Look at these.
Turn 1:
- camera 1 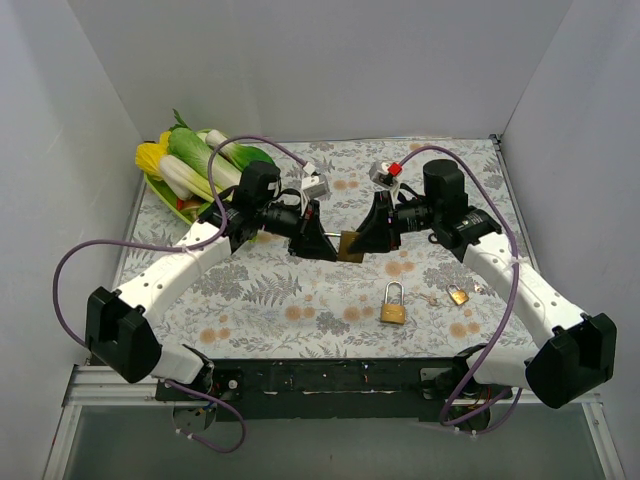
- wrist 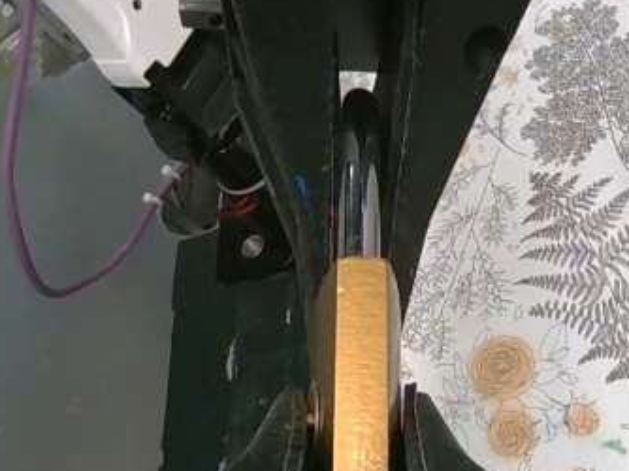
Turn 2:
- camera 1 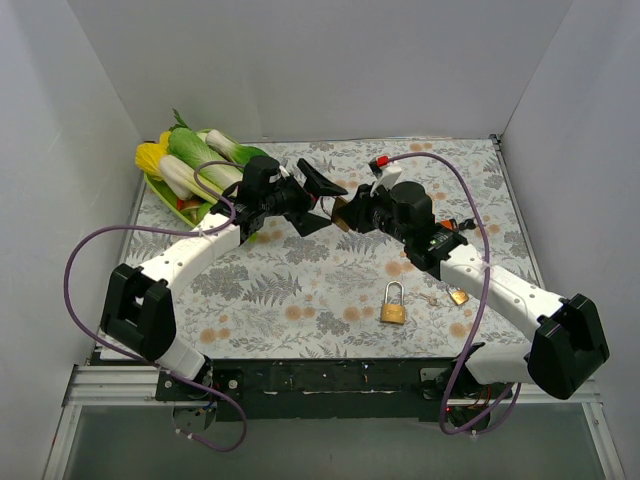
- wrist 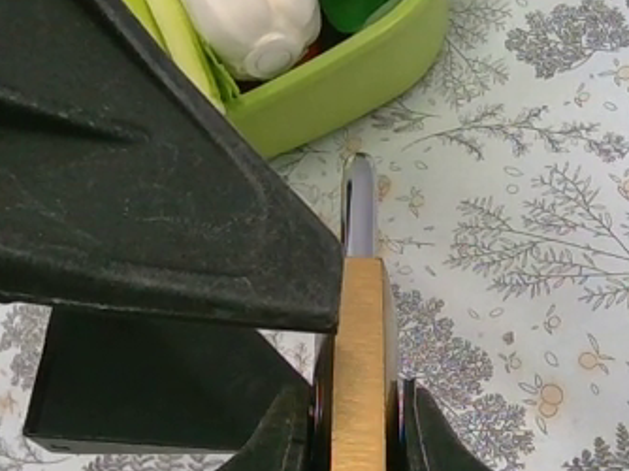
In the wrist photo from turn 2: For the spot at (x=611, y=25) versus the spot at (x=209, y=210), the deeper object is the spot at (x=611, y=25).
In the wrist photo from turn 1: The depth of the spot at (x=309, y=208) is 0.151 m.
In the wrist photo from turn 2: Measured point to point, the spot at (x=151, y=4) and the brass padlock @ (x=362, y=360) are 0.352 m apart.
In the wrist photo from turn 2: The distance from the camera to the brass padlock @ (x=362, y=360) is 0.120 m.
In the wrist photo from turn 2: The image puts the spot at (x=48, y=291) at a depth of 0.095 m.
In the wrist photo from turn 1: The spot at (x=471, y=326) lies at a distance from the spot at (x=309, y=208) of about 0.318 m.
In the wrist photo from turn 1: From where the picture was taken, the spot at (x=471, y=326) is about 0.447 m away.
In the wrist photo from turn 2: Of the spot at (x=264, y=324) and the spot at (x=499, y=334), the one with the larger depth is the spot at (x=499, y=334).
